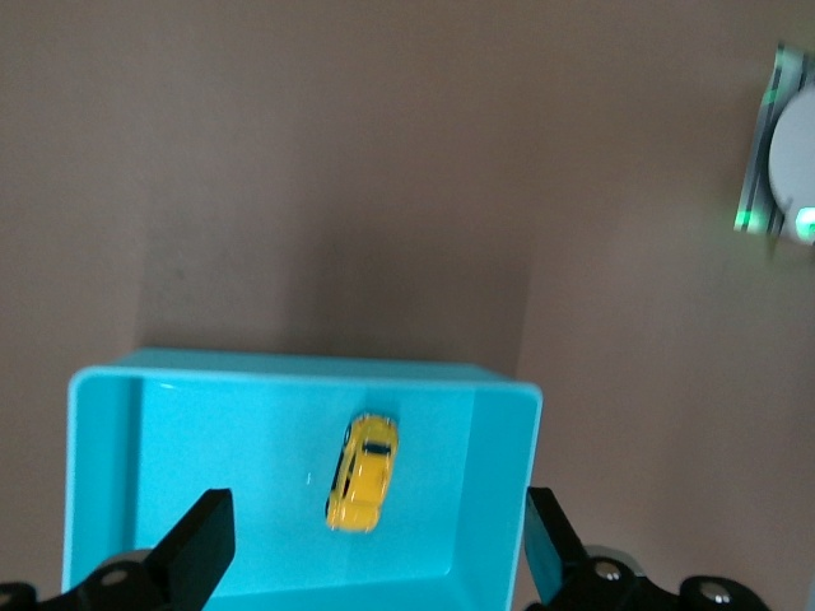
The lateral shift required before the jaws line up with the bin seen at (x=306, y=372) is 6 cm left.
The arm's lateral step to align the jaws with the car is 3 cm left.
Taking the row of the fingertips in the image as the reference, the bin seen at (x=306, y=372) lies above it.
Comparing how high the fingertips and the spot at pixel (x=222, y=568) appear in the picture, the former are higher.
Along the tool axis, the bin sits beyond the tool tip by 18 cm.
